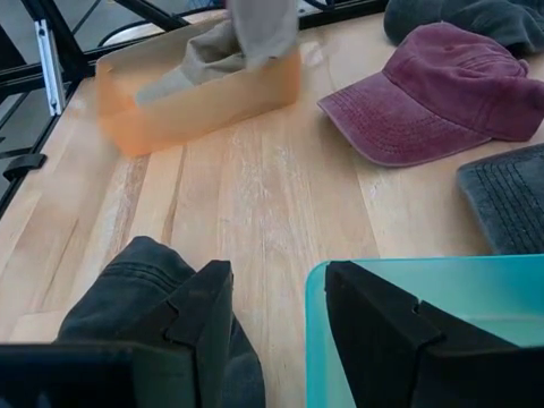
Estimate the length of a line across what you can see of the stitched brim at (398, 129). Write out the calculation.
Physical span: about 6.9 cm
Edge pixels: (378, 163), (416, 101)
Apparent span = sqrt((416 - 378)^2 + (163 - 101)^2) = 73 px
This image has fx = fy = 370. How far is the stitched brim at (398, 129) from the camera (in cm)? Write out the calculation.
Distance from the camera = focal length * physical span / apparent span = 370 * 6.9 / 73 = 35.0 cm
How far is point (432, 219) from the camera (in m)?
0.305
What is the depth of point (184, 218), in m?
0.372
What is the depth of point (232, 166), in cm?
40.7
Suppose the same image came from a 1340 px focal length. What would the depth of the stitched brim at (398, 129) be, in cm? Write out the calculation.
Distance from the camera = focal length * physical span / apparent span = 1340 * 6.9 / 73 = 126.7 cm
